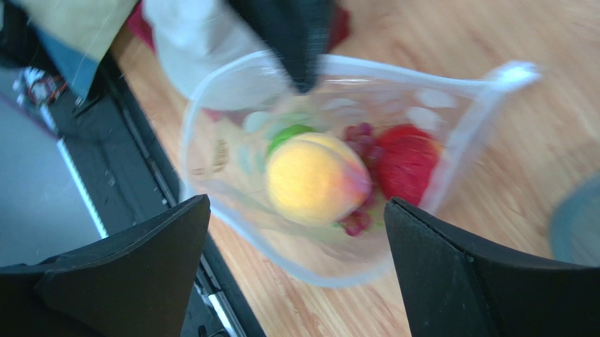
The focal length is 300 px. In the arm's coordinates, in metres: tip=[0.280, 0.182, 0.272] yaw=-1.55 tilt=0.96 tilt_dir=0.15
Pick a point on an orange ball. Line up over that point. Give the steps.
Orange ball: at (313, 179)
Going straight down, the gripper lands at: (333, 192)
Error right in the picture ≈ -0.003 m
Error up in the picture ≈ 0.013 m
Picture right, in the arm's axes = (cos(yaw), sin(yaw)) = (cos(-1.55), sin(-1.55)) = (0.021, -1.000)
Picture up, in the arm's axes = (-sin(yaw), cos(yaw)) = (1.000, 0.021)
Move = error right · picture right + error up · picture up = -0.003 · (0.021, -1.000) + 0.013 · (1.000, 0.021) = (0.013, 0.003) m
New position = tip + move = (0.280, 0.182) + (0.013, 0.003) = (0.293, 0.185) m
Length of the move = √(0.013² + 0.003²) = 0.013 m
Lined up before moving (within 0.02 m)? 0.013 < 0.02, so yes
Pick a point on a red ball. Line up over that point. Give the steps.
Red ball: at (405, 162)
Going straight down, the gripper lands at: (333, 192)
Error right in the picture ≈ 0.071 m
Error up in the picture ≈ 0.028 m
Picture right, in the arm's axes = (cos(yaw), sin(yaw)) = (cos(-1.55), sin(-1.55)) = (0.021, -1.000)
Picture up, in the arm's axes = (-sin(yaw), cos(yaw)) = (1.000, 0.021)
Move = error right · picture right + error up · picture up = 0.071 · (0.021, -1.000) + 0.028 · (1.000, 0.021) = (0.029, -0.070) m
New position = tip + move = (0.280, 0.182) + (0.029, -0.070) = (0.309, 0.112) m
Length of the move = √(0.029² + (-0.070)²) = 0.076 m
Lined up before moving (within 0.02 m)? 0.076 ≥ 0.02, so no
